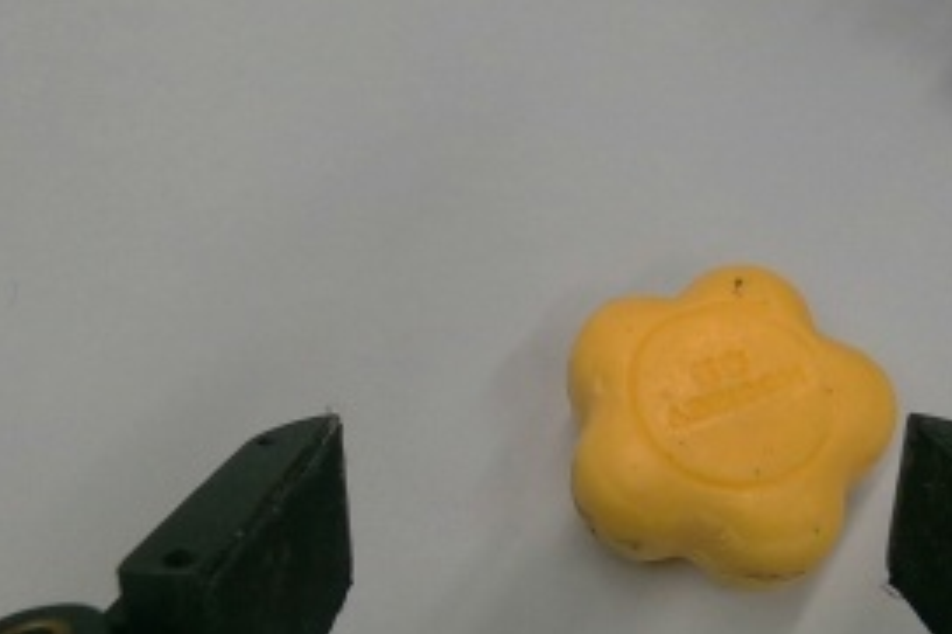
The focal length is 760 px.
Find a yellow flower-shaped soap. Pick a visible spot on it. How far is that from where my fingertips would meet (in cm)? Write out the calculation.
Where the fingertips would meet: at (604, 467), depth ≈ 11.4 cm
Yellow flower-shaped soap: at (733, 408), depth ≈ 13.9 cm
Ahead = object depth - fingertip depth = 13.9 - 11.4 = 2.5 cm
Right of the fingertips ≈ 2.6 cm
Down from the fingertips ≈ -0.9 cm
Distance = sqrt(ahead^2 + right^2 + down^2) = sqrt(2.5^2 + 2.6^2 + (-0.9)^2) = 3.7 cm
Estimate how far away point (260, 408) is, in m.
0.181
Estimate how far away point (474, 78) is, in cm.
22.4
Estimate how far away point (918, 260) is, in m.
0.191
